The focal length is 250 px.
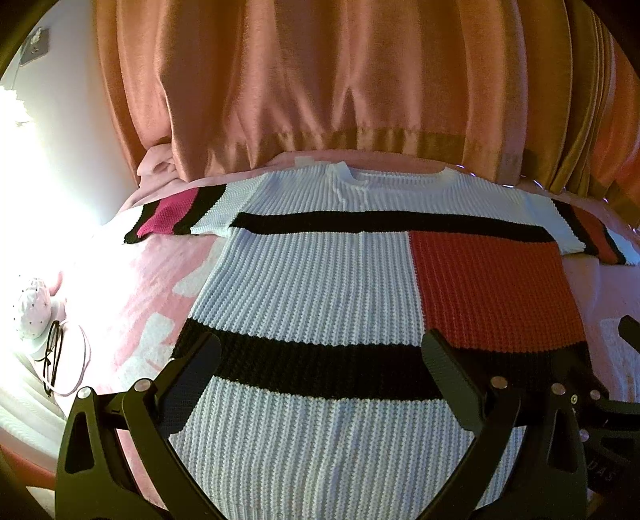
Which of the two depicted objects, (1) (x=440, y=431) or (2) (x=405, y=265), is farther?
(2) (x=405, y=265)

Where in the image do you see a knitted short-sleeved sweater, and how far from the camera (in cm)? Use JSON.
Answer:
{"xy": [320, 296], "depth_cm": 23.0}

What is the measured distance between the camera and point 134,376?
177mm

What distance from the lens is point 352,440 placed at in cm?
13.5

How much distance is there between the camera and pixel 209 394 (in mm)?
163

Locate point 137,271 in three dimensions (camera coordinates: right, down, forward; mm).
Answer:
(-270, 16, 287)

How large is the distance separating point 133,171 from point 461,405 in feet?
2.388

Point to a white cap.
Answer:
[32, 304]

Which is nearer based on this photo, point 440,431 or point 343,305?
point 440,431

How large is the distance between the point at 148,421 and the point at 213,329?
6.69 inches

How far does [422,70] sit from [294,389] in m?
0.483

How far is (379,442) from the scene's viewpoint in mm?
132

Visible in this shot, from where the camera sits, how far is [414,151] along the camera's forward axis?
0.438 meters

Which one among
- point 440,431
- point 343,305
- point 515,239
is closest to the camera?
point 440,431

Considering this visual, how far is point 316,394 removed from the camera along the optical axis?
16.3 centimetres

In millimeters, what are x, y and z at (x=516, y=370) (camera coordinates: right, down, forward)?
(170, 96, 145)

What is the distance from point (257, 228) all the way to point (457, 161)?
1.382 feet

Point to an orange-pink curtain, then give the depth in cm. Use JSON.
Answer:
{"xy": [340, 80], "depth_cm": 34.7}

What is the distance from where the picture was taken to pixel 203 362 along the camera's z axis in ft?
0.282

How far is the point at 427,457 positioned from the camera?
116 millimetres
